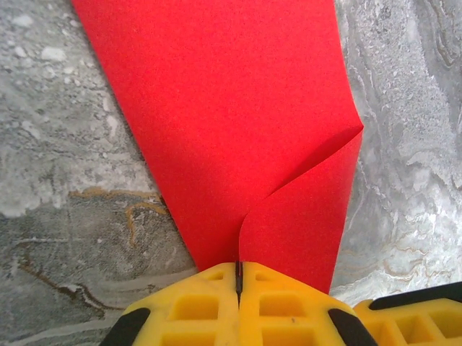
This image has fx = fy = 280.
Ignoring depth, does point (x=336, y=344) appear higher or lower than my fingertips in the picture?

Point (x=336, y=344) is lower in the picture.

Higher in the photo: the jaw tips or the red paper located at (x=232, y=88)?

The red paper located at (x=232, y=88) is higher in the photo.

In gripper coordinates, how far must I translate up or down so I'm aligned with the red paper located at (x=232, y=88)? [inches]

The TCP, moving up or down in the tool frame to center on the red paper located at (x=232, y=88), needs to go 2.3 in up.

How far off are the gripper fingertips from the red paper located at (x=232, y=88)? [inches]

The separation between the fingertips and the red paper located at (x=232, y=88) measures 2.5 in.

